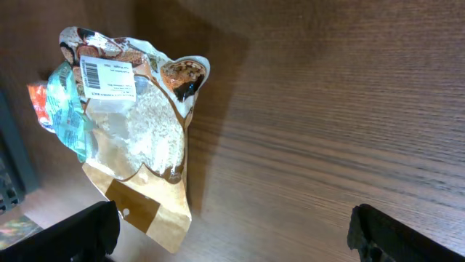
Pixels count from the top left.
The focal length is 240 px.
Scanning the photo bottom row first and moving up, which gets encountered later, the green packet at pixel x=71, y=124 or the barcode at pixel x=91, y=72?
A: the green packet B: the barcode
B: the barcode

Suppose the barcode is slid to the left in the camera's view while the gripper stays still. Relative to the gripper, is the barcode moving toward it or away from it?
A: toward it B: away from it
B: away from it

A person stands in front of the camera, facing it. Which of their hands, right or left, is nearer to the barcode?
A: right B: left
A: right

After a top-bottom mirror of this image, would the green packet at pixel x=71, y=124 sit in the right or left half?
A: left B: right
A: left

